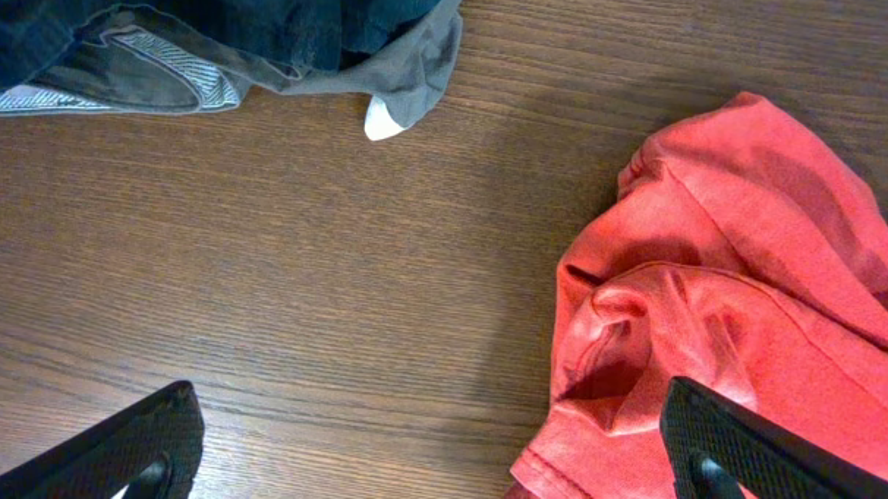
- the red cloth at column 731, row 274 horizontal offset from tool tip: 0.115 m to the right
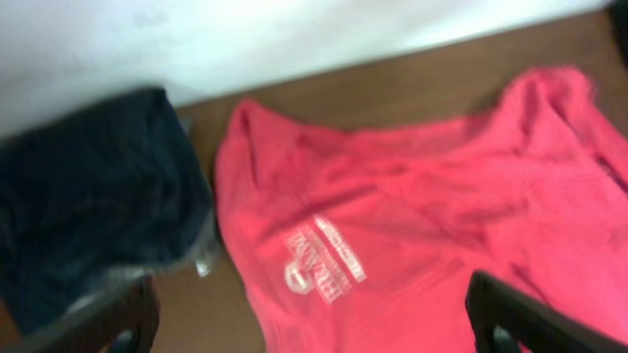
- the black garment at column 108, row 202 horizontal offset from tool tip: 0.265 m to the left
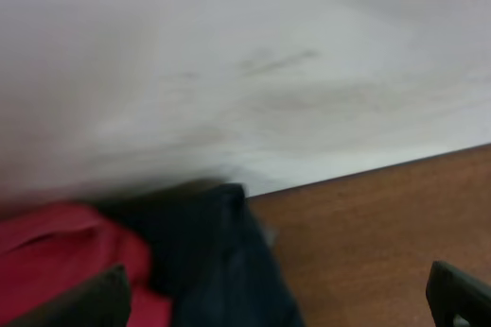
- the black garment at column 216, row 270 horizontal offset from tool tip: 0.039 m to the left
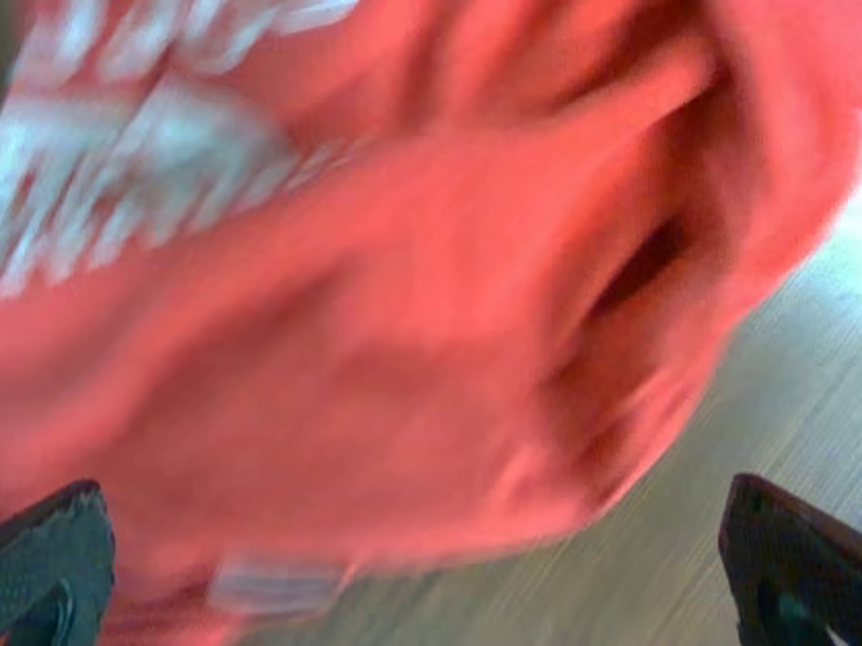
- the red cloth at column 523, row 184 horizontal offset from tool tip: 0.033 m to the right
